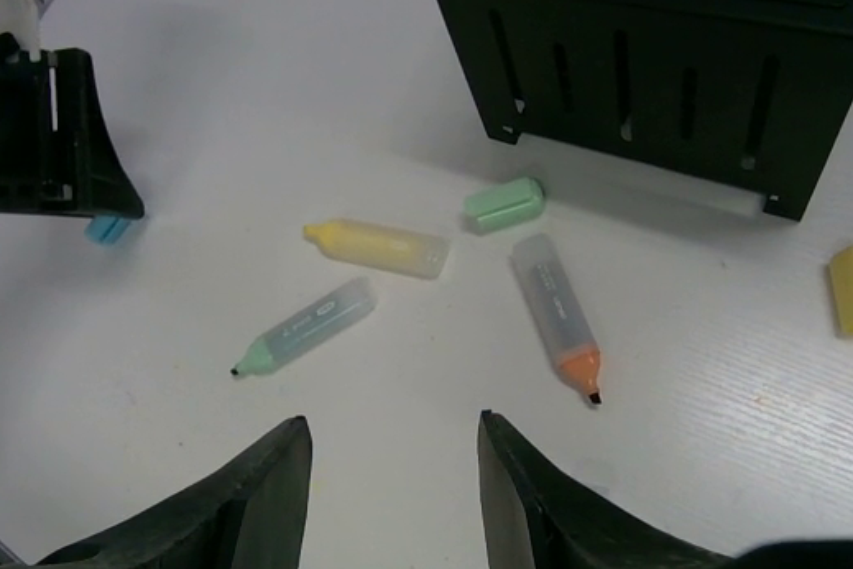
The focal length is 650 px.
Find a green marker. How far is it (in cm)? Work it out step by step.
Pixel: (352, 301)
Edge pixels: (232, 373), (370, 291)
Apparent size = sqrt((370 - 232)^2 + (373 - 291)^2) = 161 px
True size ≈ 10.3 cm
Distance = focal length * true size / apparent size = 650 * 10.3 / 161 = 41.6 cm
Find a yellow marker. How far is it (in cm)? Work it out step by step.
Pixel: (352, 242)
Edge pixels: (370, 267), (379, 225)
Apparent size = sqrt((379 - 370)^2 + (267 - 225)^2) = 43 px
True size ≈ 2.7 cm
Distance = focal length * true size / apparent size = 650 * 2.7 / 43 = 40.8 cm
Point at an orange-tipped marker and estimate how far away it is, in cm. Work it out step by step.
Pixel: (564, 329)
Edge pixels: (526, 239), (596, 404)
Apparent size = sqrt((596 - 526)^2 + (404 - 239)^2) = 179 px
True size ≈ 10.2 cm
Distance = focal length * true size / apparent size = 650 * 10.2 / 179 = 37.0 cm
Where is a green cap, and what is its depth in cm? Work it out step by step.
Pixel: (513, 203)
Edge pixels: (467, 218), (543, 193)
Apparent size = sqrt((543 - 467)^2 + (218 - 193)^2) = 80 px
True size ≈ 4.6 cm
Distance = focal length * true size / apparent size = 650 * 4.6 / 80 = 37.4 cm
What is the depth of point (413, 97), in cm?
44.4
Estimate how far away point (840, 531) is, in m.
0.286
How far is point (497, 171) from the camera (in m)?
0.404
